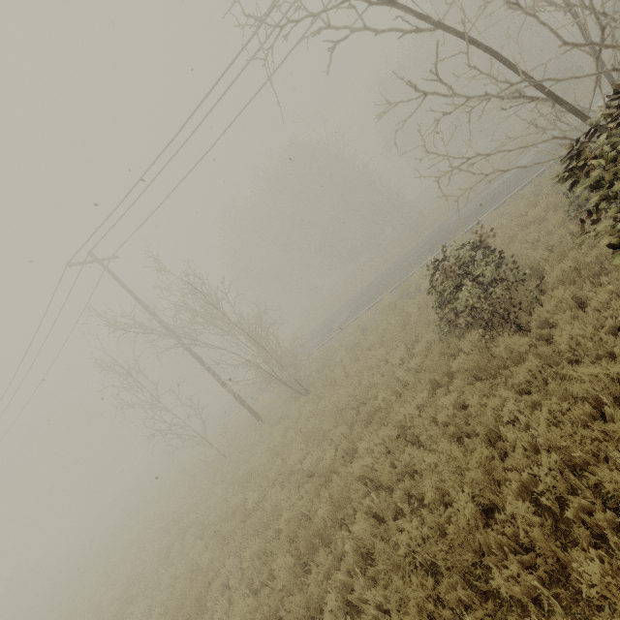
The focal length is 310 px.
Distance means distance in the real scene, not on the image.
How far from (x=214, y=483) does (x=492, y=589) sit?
13.7 metres

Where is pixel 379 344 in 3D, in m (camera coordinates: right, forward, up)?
(2.91, 13.03, -1.45)

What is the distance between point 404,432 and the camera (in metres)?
7.70

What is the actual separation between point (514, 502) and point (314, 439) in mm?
7243

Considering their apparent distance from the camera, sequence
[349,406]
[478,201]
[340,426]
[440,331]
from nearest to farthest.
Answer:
[340,426] → [440,331] → [349,406] → [478,201]

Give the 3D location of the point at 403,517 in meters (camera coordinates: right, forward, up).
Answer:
(1.66, 5.50, -3.69)

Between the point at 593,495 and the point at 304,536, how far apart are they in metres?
5.16

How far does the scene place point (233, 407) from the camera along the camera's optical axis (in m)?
26.4

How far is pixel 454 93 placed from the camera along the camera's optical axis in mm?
6070

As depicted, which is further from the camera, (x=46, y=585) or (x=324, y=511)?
(x=46, y=585)

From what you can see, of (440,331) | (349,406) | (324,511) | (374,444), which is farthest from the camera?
(349,406)

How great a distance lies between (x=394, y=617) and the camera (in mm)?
4004

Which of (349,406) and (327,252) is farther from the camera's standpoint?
(327,252)

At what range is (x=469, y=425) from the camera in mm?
6363

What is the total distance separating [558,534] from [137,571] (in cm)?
1592

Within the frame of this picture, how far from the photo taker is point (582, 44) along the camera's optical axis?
196 inches

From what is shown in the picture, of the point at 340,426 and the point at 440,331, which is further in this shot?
the point at 440,331

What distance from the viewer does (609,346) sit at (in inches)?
205

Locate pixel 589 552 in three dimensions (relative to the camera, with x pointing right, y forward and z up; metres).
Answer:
(3.23, 3.58, -2.80)

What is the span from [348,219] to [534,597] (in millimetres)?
32256

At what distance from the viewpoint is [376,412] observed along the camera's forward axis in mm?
9180

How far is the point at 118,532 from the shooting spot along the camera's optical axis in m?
20.4
